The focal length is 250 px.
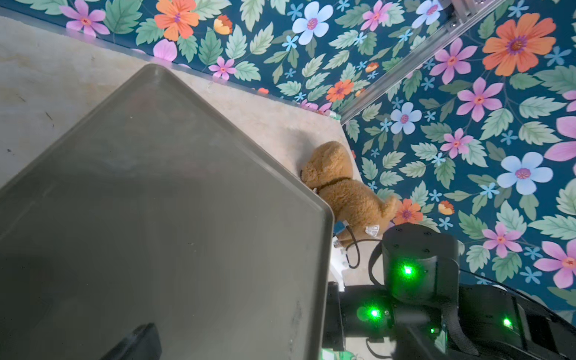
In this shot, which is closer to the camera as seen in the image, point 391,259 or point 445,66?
point 391,259

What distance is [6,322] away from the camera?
9.1 cm

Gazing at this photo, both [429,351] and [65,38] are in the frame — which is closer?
[429,351]

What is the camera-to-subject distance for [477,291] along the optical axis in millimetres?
256

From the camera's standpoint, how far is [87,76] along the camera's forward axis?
368mm

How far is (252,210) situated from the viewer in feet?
0.641

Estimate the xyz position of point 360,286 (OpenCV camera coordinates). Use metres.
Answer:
(0.087, 0.123, 0.299)

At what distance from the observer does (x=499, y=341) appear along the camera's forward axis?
21.2 centimetres

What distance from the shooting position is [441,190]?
0.706 meters

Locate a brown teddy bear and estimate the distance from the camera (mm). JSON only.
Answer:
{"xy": [347, 191], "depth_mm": 526}

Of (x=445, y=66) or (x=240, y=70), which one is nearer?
(x=240, y=70)

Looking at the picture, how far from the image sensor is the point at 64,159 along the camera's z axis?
0.414ft

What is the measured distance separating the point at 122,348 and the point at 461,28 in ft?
2.845

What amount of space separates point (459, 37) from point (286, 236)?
0.763 m

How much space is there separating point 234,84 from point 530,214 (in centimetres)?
74.1

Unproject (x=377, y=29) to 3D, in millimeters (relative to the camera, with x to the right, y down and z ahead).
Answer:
(209, -333, 618)

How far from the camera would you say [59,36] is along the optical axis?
369 mm

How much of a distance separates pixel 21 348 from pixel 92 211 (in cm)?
5.9
